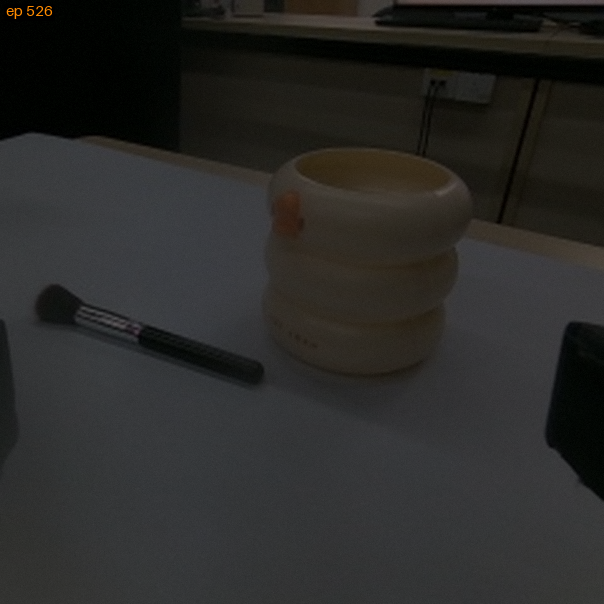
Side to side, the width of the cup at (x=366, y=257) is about 9 cm.
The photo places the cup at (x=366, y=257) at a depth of 25 cm.
